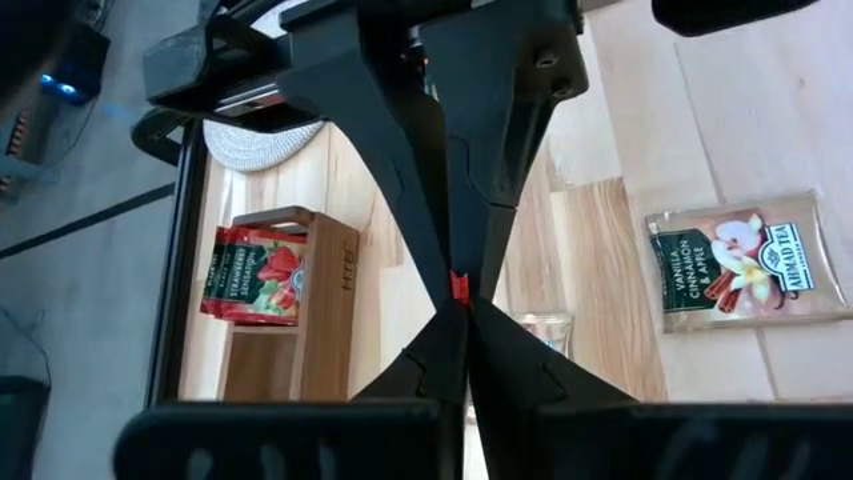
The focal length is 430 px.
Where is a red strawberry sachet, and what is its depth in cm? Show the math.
Position in the image: (256, 274)
Opposite edges: (247, 323), (262, 229)
Size in pixels = sqrt((262 - 247)^2 + (323 - 229)^2) = 95 px
True size: about 6.6 cm
Distance = focal length * true size / size in pixels = 430 * 6.6 / 95 = 29.9 cm
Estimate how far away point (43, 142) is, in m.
2.914
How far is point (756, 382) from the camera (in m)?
0.204
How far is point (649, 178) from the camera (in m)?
0.253
